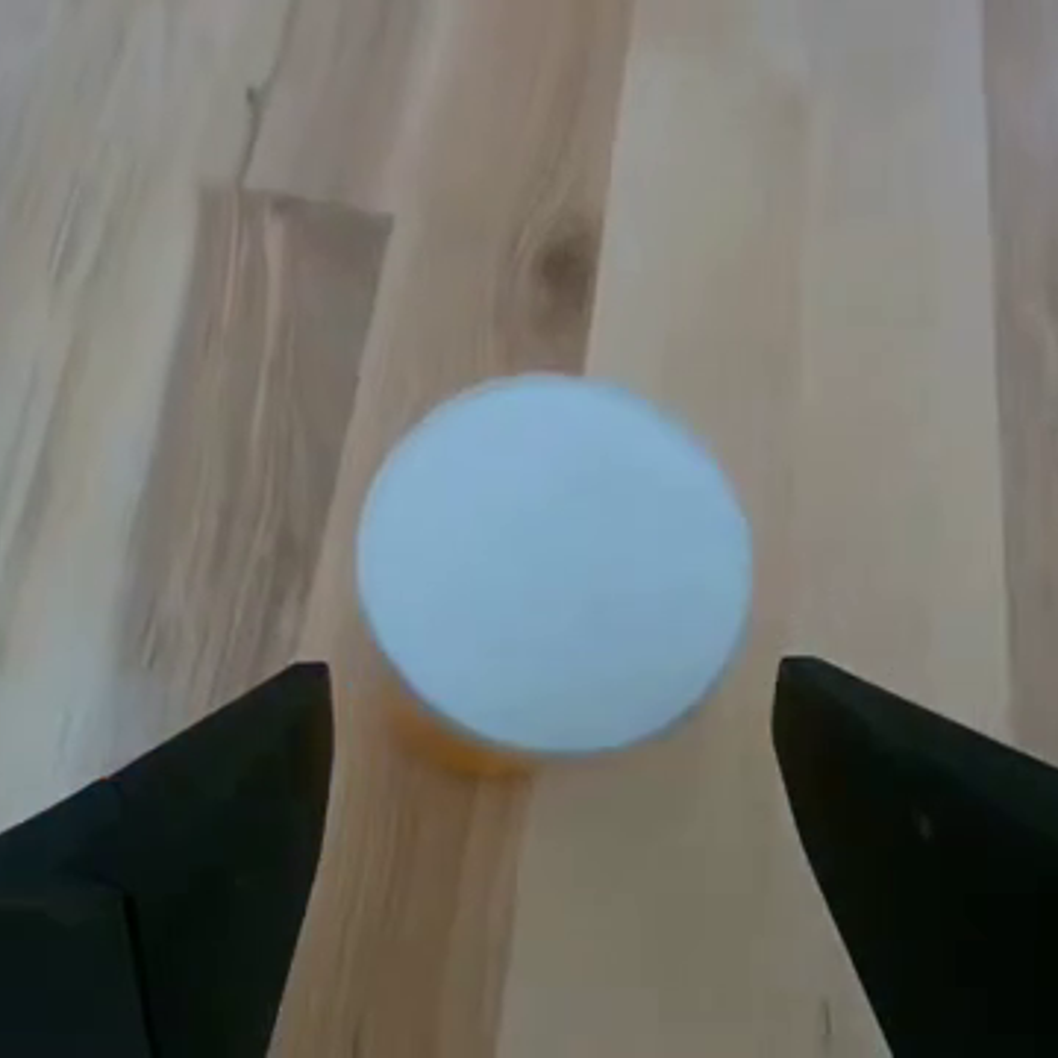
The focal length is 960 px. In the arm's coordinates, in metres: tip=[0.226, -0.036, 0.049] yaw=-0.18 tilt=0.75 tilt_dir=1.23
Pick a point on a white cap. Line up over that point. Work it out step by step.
White cap: at (551, 524)
Spot straight below the gripper: (565, 704)
Offset right in the picture ≈ -0.001 m
Offset up in the picture ≈ 0.021 m
Picture right, in the arm's axes = (cos(yaw), sin(yaw)) = (cos(-0.18), sin(-0.18)) = (0.984, -0.179)
Picture up, in the arm's axes = (-sin(yaw), cos(yaw)) = (0.179, 0.984)
Move = offset right × picture right + offset up × picture up = -0.001 × (0.984, -0.179) + 0.021 × (0.179, 0.984) = (0.003, 0.021) m
Target = tip + move = (0.226, -0.036) + (0.003, 0.021) = (0.229, -0.015) m
Length of the move = √(0.003² + 0.021²) = 0.021 m
Lined up before the move (within 0.02 m)? 0.021 ≥ 0.02, so no
